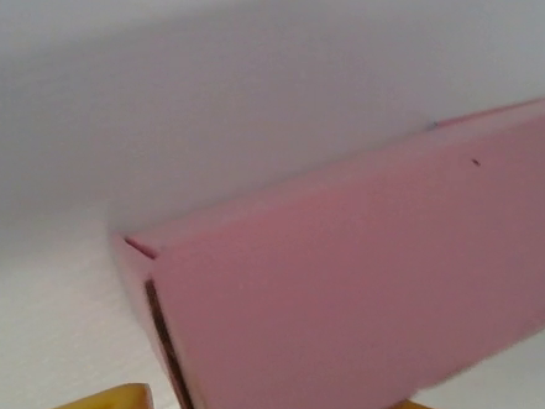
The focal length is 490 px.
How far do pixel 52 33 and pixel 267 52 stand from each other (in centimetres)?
8.1

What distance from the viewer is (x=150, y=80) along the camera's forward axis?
0.592ft

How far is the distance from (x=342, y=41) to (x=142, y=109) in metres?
0.091

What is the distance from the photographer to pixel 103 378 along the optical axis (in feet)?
0.558

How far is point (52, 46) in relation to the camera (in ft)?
0.551

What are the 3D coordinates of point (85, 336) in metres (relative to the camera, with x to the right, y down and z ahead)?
(-0.067, 0.048, 0.169)

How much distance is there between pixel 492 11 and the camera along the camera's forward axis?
0.795ft

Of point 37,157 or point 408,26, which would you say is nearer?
point 37,157

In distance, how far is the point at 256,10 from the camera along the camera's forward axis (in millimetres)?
197

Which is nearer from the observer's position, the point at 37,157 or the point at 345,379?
the point at 345,379

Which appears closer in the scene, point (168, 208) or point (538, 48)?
point (168, 208)

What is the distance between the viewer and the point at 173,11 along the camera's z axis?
0.605 feet

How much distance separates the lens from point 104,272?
0.564 ft

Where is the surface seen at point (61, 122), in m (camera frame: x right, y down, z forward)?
(-0.075, -0.029, 0.168)

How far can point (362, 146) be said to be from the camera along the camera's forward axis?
0.214 m

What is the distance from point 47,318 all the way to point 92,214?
0.131 feet

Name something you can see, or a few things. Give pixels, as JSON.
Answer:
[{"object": "paper box", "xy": [384, 292]}]
